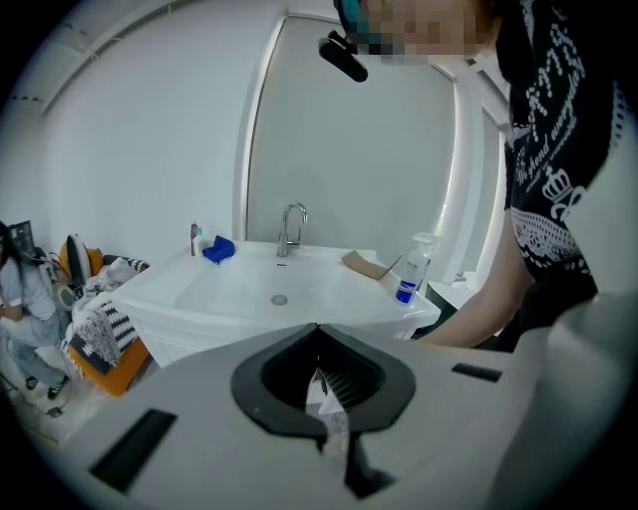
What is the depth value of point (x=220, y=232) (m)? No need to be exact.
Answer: 0.68
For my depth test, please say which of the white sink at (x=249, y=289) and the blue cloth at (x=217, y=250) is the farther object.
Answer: blue cloth
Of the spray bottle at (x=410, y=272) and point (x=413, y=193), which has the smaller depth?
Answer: spray bottle at (x=410, y=272)
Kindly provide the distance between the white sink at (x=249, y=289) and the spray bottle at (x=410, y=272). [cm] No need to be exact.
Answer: 54
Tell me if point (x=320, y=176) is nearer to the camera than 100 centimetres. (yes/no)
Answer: yes
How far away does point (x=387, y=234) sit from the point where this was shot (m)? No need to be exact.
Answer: 1.05
